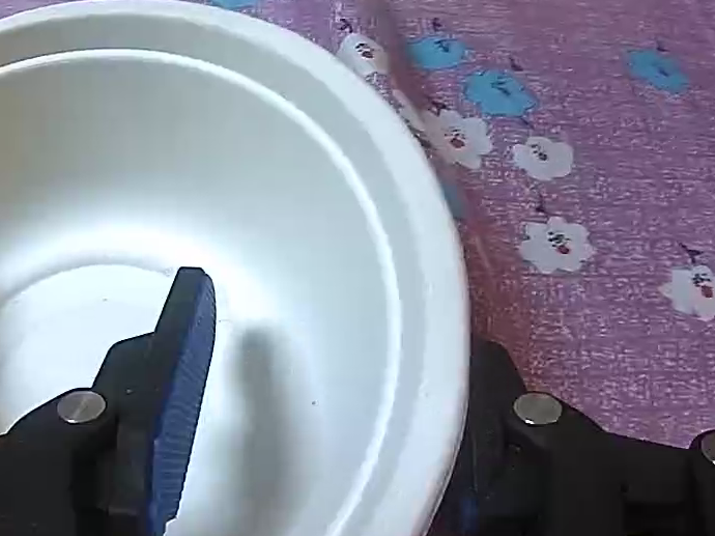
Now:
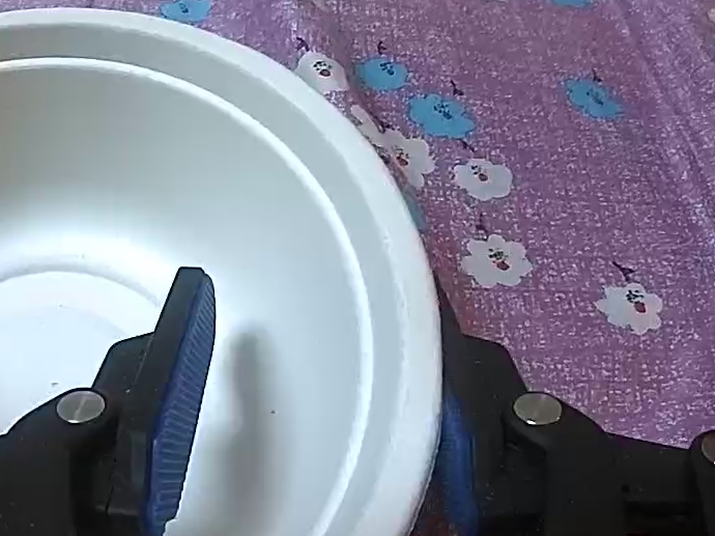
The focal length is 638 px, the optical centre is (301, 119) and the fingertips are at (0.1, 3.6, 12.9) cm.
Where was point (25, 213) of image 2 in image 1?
[67, 208]
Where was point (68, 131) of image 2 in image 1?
[108, 123]
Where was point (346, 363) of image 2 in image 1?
[373, 358]
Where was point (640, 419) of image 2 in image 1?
[704, 412]
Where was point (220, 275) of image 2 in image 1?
[242, 270]
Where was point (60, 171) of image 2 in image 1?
[102, 164]
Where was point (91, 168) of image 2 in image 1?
[134, 160]
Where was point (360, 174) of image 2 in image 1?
[392, 158]
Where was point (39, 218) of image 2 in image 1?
[82, 212]
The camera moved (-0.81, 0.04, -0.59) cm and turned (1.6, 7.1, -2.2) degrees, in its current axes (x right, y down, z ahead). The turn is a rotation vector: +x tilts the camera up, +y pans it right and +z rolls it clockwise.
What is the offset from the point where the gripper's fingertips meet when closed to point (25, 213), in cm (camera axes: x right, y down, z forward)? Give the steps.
Same point in image 1: (67, 208)
Lens distortion: too large to triangulate
Depth ≈ 14.9 cm
Right of the camera ≈ -7.0 cm
Down from the camera ≈ 2.4 cm
From the fingertips = (right, down, depth) - fingertips = (-7.0, 2.4, 14.9) - (0.1, 3.6, 12.9) = (-7.1, -1.2, 2.0) cm
Between the fingers? no
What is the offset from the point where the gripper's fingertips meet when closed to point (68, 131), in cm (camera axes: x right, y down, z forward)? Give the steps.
Same point in image 1: (108, 123)
Lens distortion: too large to triangulate
Depth ≈ 14.5 cm
Right of the camera ≈ -5.6 cm
Down from the camera ≈ 0.3 cm
From the fingertips = (right, down, depth) - fingertips = (-5.6, 0.3, 14.5) - (0.1, 3.6, 12.9) = (-5.7, -3.3, 1.6) cm
Between the fingers? no
